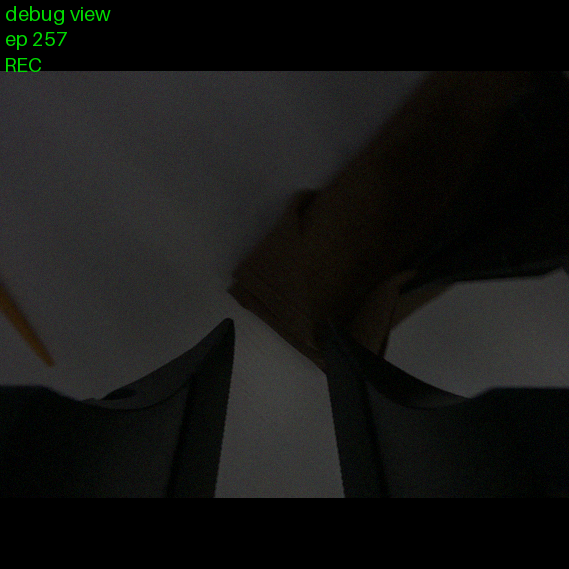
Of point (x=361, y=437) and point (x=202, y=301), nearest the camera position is point (x=361, y=437).
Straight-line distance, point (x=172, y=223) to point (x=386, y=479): 19.3 centimeters.
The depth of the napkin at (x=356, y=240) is 20.8 centimeters.
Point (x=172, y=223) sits 22.1 centimeters from the camera.
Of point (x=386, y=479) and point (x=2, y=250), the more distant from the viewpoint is point (x=2, y=250).
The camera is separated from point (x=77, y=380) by 24.0 centimeters.
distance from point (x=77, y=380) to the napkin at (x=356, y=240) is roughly 21.1 centimeters
